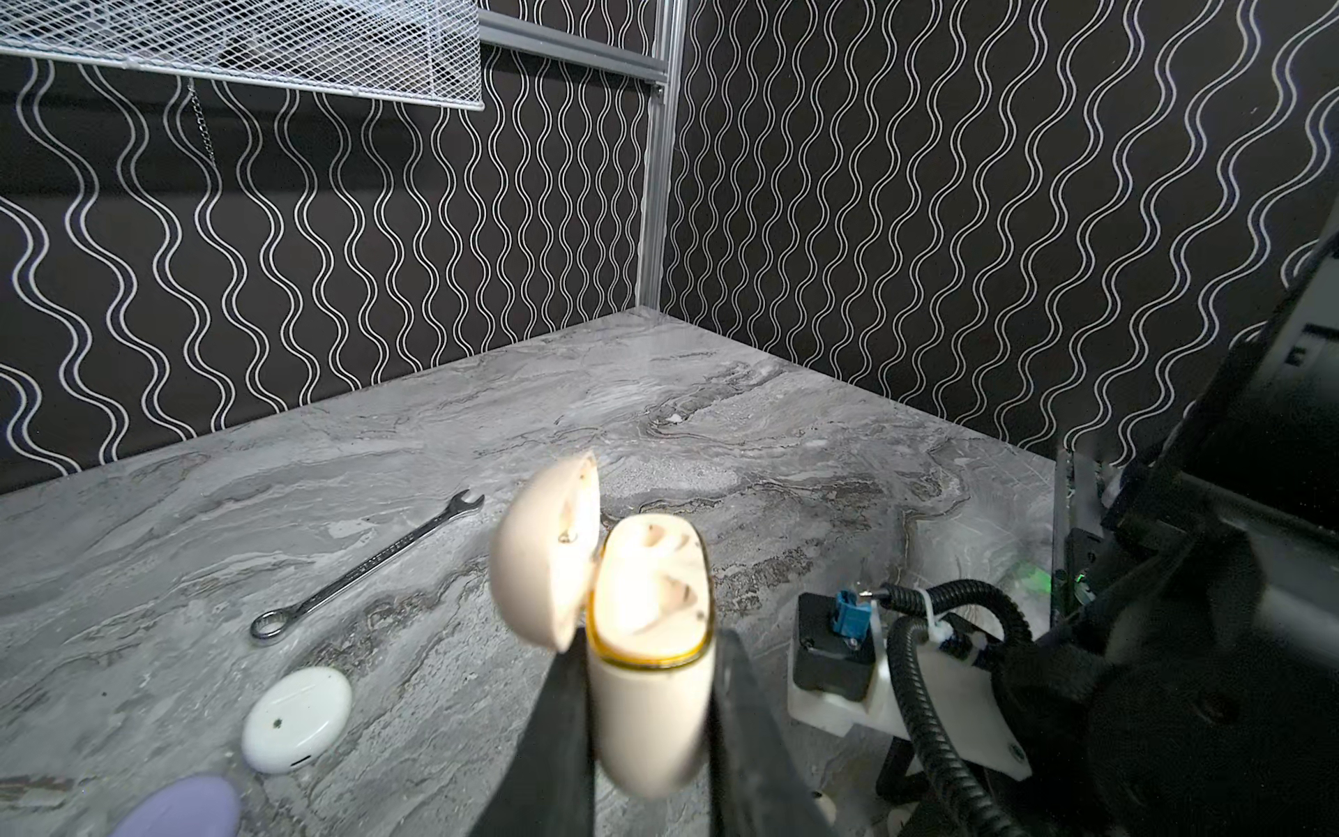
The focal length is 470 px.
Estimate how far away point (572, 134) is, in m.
0.759
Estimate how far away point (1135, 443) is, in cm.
58.1
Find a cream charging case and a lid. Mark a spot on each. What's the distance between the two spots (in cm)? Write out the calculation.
Cream charging case: pixel (662, 681), depth ≈ 6.7 cm
Lid: pixel (546, 538), depth ≈ 7.3 cm
Gap across the image ≈ 2.5 cm
Depth gap = 7.3 − 6.7 = 0.6 cm
Straight-line distance = √(gap across the image² + depth gap²) = √(2.5² + 0.6²) = 2.6 cm
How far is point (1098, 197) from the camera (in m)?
0.537
